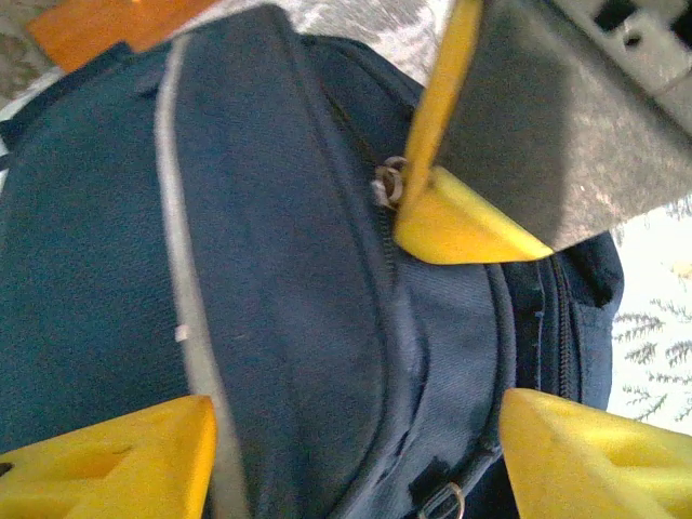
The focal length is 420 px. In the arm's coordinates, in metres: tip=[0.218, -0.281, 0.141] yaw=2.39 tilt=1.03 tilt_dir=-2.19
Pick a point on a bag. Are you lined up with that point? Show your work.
Bag: at (196, 242)
Going straight down, the gripper lands at: (364, 421)
Offset right in the image ≈ -0.049 m
Offset up in the image ≈ 0.053 m
Image right, in the arm's axes = (cos(yaw), sin(yaw)) = (cos(2.39), sin(2.39)) = (-0.731, 0.683)
Image up, in the arm's axes = (-sin(yaw), cos(yaw)) = (-0.683, -0.731)
Move = offset right · image right + offset up · image up = -0.049 · (-0.731, 0.683) + 0.053 · (-0.683, -0.731) = (0.000, -0.072) m
Goal = tip + move = (0.218, -0.281) + (0.000, -0.072) = (0.218, -0.353) m
Distance to move = √(0.000² + (-0.072)²) = 0.072 m
Lined up (within 0.02 m)? 0.072 ≥ 0.02, so no
